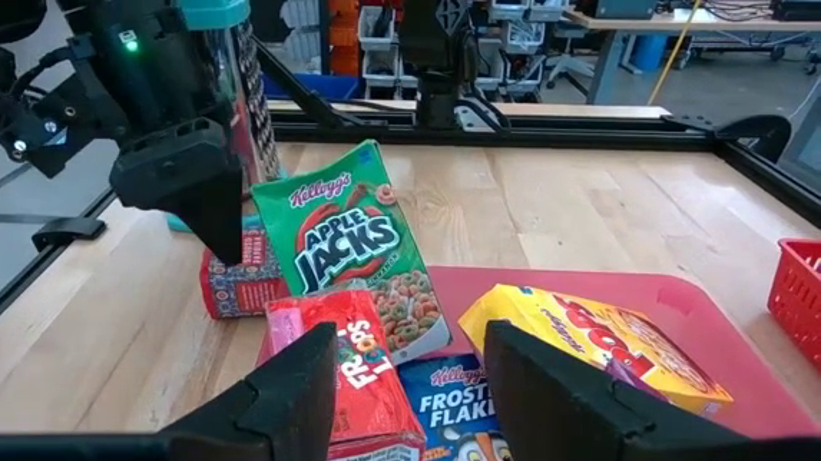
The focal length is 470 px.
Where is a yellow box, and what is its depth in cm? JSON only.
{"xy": [592, 337], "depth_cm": 23.1}
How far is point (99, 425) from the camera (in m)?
0.273
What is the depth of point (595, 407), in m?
0.065
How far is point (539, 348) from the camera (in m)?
0.088
